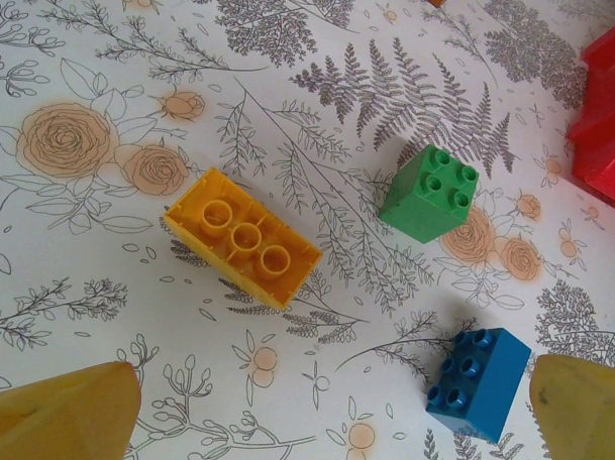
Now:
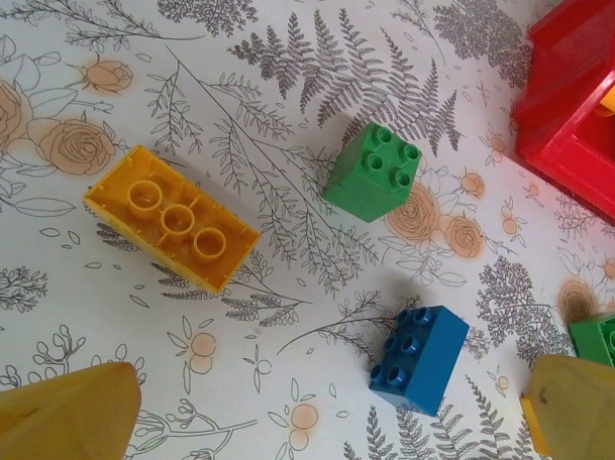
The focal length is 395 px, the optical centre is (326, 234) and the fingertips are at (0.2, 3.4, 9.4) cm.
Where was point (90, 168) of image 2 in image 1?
[166, 189]
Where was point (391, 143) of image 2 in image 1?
[449, 165]
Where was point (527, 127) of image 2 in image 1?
[585, 148]
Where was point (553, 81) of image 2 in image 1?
[612, 101]
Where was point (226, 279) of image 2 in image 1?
[290, 295]
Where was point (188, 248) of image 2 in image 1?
[252, 265]
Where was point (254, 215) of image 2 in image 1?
[314, 234]
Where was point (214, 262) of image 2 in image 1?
[279, 279]
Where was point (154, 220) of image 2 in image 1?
[223, 238]
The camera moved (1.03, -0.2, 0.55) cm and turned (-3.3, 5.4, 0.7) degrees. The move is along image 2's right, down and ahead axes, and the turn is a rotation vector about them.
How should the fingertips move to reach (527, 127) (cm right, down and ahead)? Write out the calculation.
Match in image 1: (585, 148)
Lens distortion: small
Without the rotation = (585, 148) rotated by (3.3, -5.4, -0.7) degrees = (537, 126)
Shift in x = 537 - 527 = 10 px
Pixels from centre = 537 - 326 = 211 px
Depth = (focal length * move right - pixels from centre * move ahead) / shift = (395 * 1.03 - 211 * 0.55) / 10 = (406.85 - 116.05) / 10 = 290.8 / 10 = 29.1 cm
Right of the camera: about 15.0 cm
Down from the camera: about -8.0 cm
Offset = (right, down, depth) - fingertips = (15.0, -8.0, 29.1) - (0.2, 3.4, 9.4) = (14.8, -11.4, 19.7) cm
Would closing now pinch that exact spot? no
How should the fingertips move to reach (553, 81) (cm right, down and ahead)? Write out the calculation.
Match in image 1: (612, 101)
Lens distortion: small
Without the rotation = (612, 101) rotated by (3.3, -5.4, -0.7) degrees = (562, 81)
Shift in x = 562 - 553 = 9 px, too small to triangulate
Estimated depth: about 26.4 cm
Right of the camera: about 15.4 cm
Down from the camera: about -10.4 cm
Offset = (right, down, depth) - fingertips = (15.4, -10.4, 26.4) - (0.2, 3.4, 9.4) = (15.2, -13.8, 17.0) cm
Would closing now pinch that exact spot? no
